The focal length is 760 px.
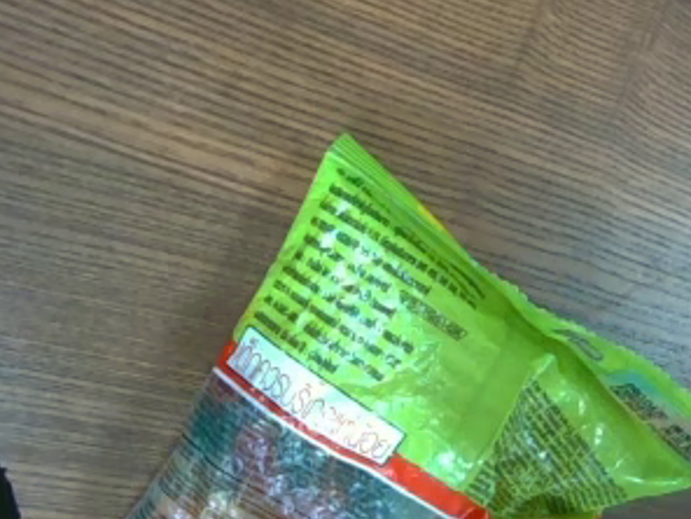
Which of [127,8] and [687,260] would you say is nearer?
[127,8]

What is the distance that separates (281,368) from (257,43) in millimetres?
86

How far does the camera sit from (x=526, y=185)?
0.743 feet

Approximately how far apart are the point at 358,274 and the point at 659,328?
11.7 cm

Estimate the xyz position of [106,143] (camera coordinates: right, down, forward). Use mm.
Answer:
(-62, -30, 199)

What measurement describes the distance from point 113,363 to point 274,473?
54 mm

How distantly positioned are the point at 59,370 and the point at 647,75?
192 millimetres

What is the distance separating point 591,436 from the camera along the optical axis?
0.666 feet

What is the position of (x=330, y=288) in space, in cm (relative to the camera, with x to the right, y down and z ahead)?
(-0.4, 0.7, 19.6)

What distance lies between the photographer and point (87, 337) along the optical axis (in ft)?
0.689

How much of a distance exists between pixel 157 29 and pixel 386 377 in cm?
10.6

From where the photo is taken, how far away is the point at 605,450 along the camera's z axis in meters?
0.204

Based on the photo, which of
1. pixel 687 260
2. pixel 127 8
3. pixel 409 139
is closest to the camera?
pixel 127 8

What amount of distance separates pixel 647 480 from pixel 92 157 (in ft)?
0.569

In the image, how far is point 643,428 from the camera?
0.207 metres

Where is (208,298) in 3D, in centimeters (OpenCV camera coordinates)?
(-3.8, 1.0, 21.4)

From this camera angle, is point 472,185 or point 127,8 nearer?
point 127,8

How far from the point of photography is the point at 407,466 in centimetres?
19.3

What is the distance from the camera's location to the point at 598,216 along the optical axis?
23.4 centimetres

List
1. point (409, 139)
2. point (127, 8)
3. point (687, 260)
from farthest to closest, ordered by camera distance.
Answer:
point (687, 260)
point (409, 139)
point (127, 8)

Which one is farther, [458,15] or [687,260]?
[687,260]

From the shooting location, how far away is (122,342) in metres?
0.212

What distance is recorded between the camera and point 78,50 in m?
0.193
